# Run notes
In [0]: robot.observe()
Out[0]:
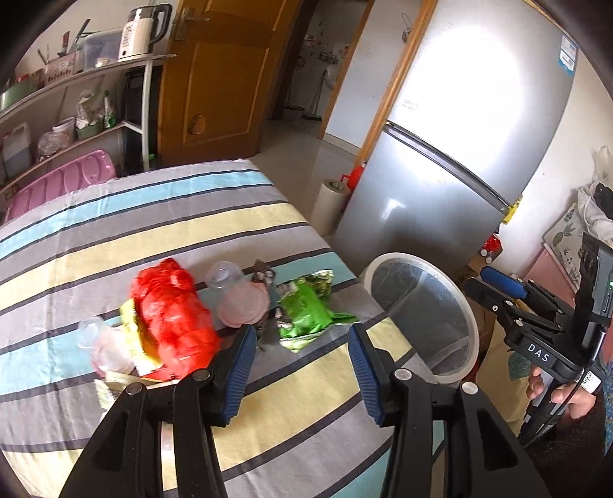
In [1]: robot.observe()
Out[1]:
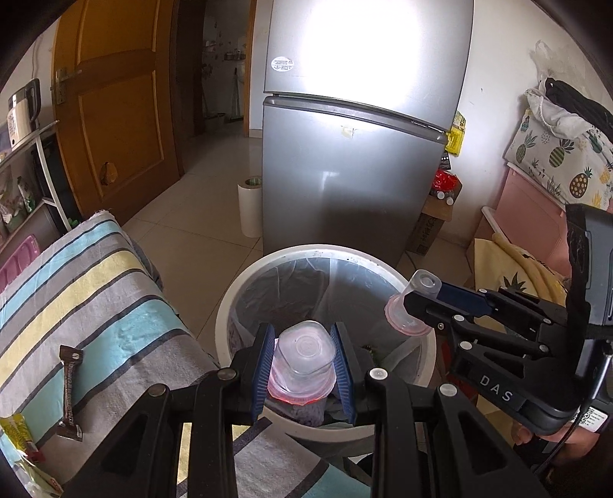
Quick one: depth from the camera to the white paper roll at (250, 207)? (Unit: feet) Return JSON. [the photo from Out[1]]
{"estimate_ft": 3.0}
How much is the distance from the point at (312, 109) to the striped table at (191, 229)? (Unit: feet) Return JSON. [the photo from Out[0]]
{"estimate_ft": 12.2}
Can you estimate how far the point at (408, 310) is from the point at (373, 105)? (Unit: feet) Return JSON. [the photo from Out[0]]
{"estimate_ft": 7.4}
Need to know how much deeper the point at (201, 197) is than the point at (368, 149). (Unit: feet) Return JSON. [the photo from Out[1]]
{"estimate_ft": 2.5}
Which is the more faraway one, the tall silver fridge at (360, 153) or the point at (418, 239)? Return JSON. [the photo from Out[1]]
{"estimate": "point at (418, 239)"}
